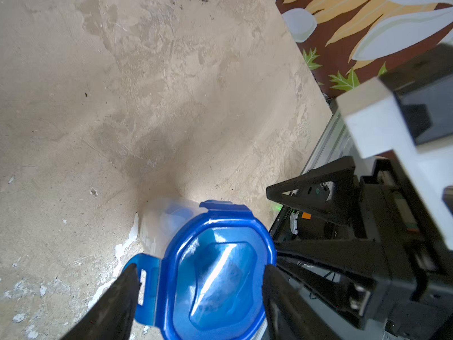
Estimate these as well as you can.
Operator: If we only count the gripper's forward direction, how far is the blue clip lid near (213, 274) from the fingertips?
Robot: approximately 1.4 cm
